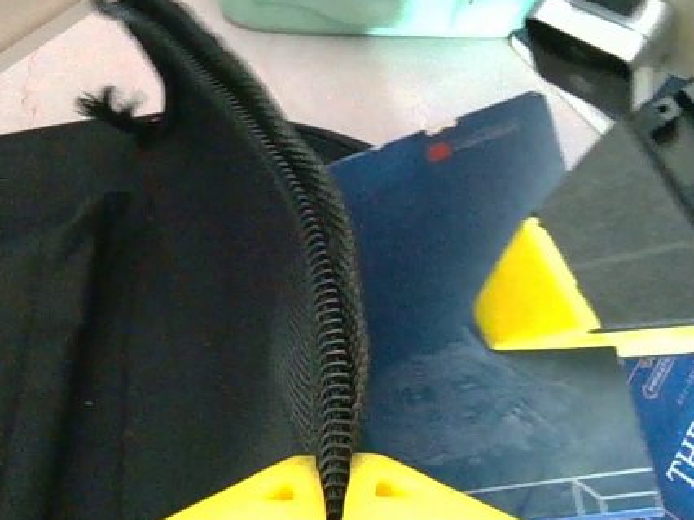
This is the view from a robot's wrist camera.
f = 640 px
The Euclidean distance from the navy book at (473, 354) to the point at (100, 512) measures 0.19 m.
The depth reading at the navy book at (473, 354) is 0.19 m.
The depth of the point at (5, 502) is 0.27 m.
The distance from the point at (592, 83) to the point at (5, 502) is 0.28 m.
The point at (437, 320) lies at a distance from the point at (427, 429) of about 0.03 m.
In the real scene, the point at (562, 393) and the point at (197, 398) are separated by 0.17 m, point to point.
